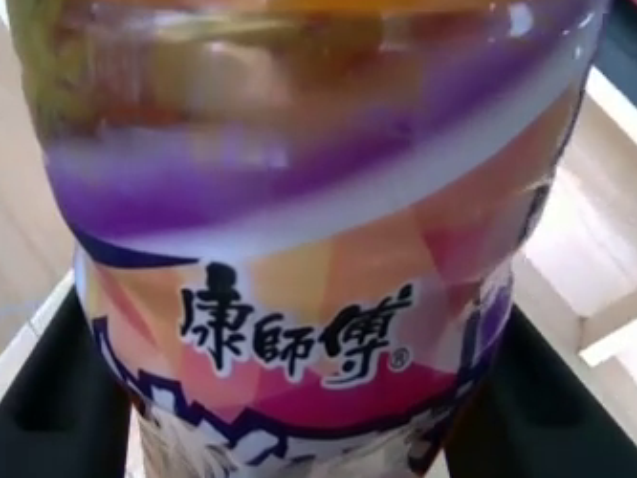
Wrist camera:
Q: Let me know the depth of the spot at (557, 310). I need it in cm. Tell me briefly.
A: Depth: 70.4 cm.
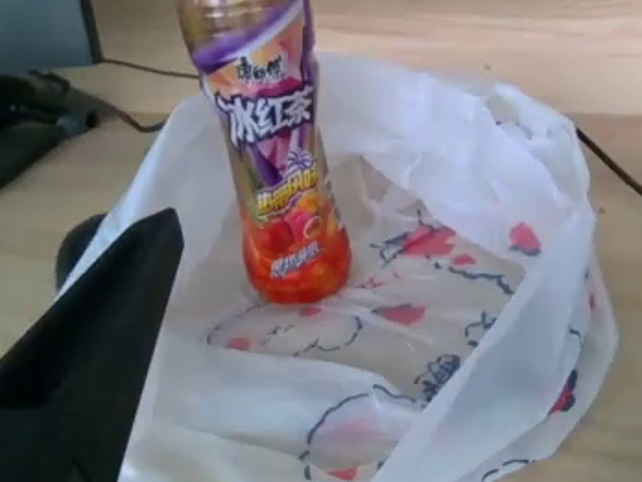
Q: Let me know the depth of the spot at (384, 307). I need it in cm. Tell me briefly.
A: Depth: 35.2 cm.
